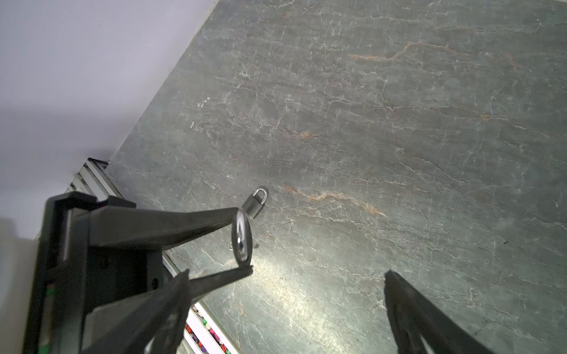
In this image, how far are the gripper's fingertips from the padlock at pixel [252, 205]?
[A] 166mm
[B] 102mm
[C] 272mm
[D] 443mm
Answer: C
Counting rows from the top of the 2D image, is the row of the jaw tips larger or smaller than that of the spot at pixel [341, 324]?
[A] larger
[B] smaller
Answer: B
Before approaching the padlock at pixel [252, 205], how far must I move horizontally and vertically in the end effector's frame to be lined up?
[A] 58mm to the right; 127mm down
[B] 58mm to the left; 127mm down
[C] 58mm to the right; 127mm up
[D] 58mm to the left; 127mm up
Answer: B
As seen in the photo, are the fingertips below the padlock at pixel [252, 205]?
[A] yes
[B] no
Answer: A
